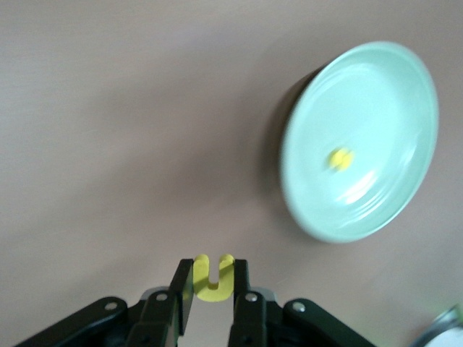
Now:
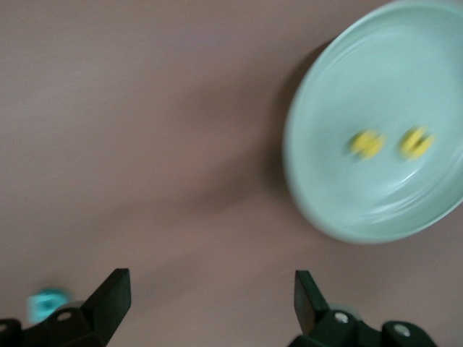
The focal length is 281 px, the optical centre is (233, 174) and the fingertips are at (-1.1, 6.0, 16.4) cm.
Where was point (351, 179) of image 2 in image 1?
[330, 190]
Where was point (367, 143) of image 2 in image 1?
[341, 158]
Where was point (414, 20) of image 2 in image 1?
[377, 60]
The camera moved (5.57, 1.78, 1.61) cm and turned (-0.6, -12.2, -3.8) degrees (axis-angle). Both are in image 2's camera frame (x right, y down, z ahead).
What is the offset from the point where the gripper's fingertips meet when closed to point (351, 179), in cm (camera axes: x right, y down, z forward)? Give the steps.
Match in image 1: (330, 190)
Lens distortion: small
With the camera's turn undone = (330, 190) rotated by (0.6, 12.2, 3.8) degrees = (402, 198)
Parallax in x = 402 - 351 = 51 px
Pixels from centre = 402 - 233 = 169 px
Depth = (focal length × move right - pixels from centre × move ahead) / parallax = (281 × 5.57 - 169 × 1.61) / 51 = (1565.17 - 272.09) / 51 = 1293.08 / 51 = 25.4 cm
Right of the camera = (x - centre x) × depth / focal length = (351 - 233) × 25.4 / 281 = 10.7 cm
Down from the camera = (y - centre y) × depth / focal length = (179 - 174) × 25.4 / 281 = 0.5 cm
Offset = (right, down, depth) - fingertips = (10.7, 0.5, 25.4) - (-1.1, 6.0, 16.4) = (11.8, -5.5, 9.0) cm
Between the fingers? no
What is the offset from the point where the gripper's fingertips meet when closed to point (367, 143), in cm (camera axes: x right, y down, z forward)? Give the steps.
Match in image 1: (341, 158)
Lens distortion: small
With the camera's turn undone = (341, 158) rotated by (0.6, 12.2, 3.8) degrees = (418, 163)
Parallax in x = 418 - 367 = 51 px
Pixels from centre = 418 - 233 = 185 px
Depth = (focal length × move right - pixels from centre × move ahead) / parallax = (281 × 5.57 - 185 × 1.61) / 51 = (1565.17 - 297.85) / 51 = 1267.32 / 51 = 24.8 cm
Right of the camera = (x - centre x) × depth / focal length = (367 - 233) × 24.8 / 281 = 11.8 cm
Down from the camera = (y - centre y) × depth / focal length = (143 - 174) × 24.8 / 281 = -2.7 cm
Offset = (right, down, depth) - fingertips = (11.8, -2.7, 24.8) - (-1.1, 6.0, 16.4) = (12.9, -8.7, 8.4) cm
Between the fingers? no
